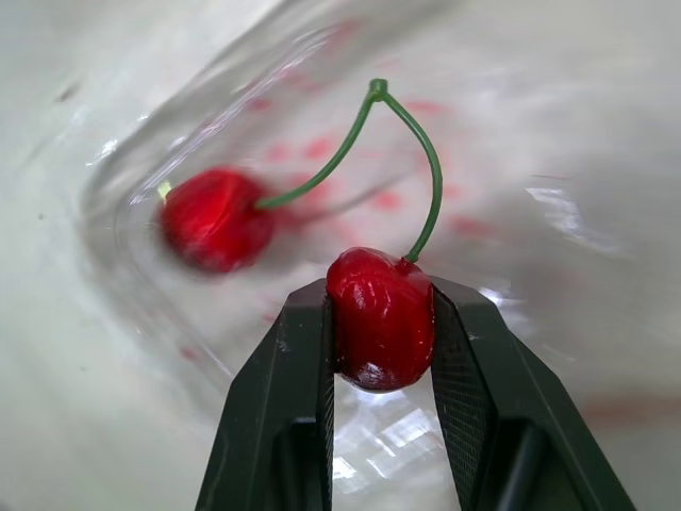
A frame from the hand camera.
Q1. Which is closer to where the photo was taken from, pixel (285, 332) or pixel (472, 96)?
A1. pixel (285, 332)

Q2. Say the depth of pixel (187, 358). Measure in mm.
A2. approximately 130 millimetres

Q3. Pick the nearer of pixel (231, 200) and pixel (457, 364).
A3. pixel (457, 364)

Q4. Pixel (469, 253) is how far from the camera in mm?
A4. approximately 117 millimetres

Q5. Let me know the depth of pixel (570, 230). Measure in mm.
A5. approximately 113 millimetres

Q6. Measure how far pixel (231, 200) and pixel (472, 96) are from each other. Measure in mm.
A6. approximately 70 millimetres

